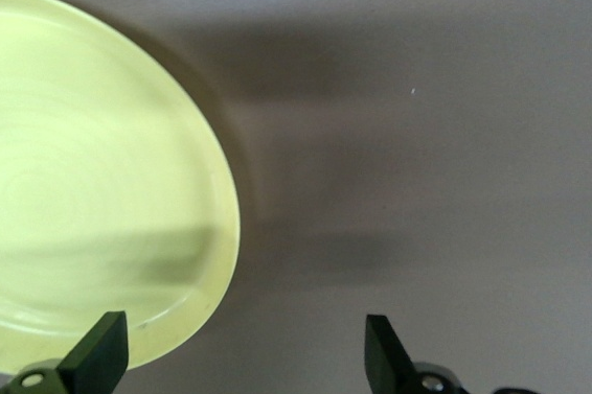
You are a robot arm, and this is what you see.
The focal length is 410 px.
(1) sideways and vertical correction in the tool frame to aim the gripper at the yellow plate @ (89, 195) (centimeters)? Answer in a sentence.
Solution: It's 7.3 centimeters to the left and 4.9 centimeters up.
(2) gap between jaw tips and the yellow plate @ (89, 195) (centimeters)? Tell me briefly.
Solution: Around 9.0 centimeters to the yellow plate @ (89, 195).
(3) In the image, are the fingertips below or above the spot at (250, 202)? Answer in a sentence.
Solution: The fingertips appear below the spot at (250, 202) in the image.
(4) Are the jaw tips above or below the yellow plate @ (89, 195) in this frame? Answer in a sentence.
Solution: In the frame, the jaw tips are below the yellow plate @ (89, 195).
